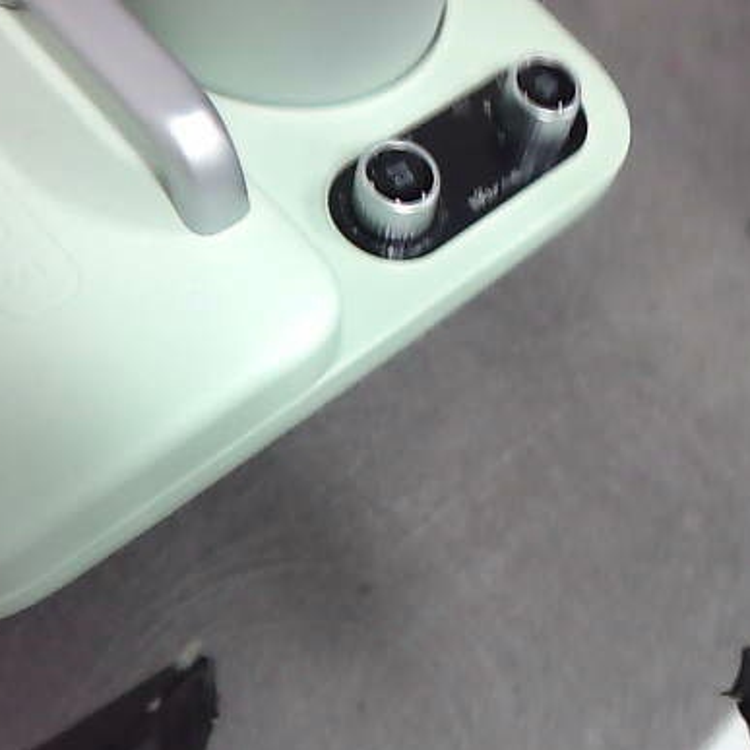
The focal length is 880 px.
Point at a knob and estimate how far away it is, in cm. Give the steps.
Position in the image: (398, 173)
Edge pixels: (396, 140), (396, 241)
Span in the image = 241 - 140 = 101 px
Real span ≈ 4.0 cm
Depth = focal length · real span / span in the image = 880 · 4.0 / 101 = 34.9 cm
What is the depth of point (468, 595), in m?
0.367
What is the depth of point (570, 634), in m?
0.372
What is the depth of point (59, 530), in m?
0.264
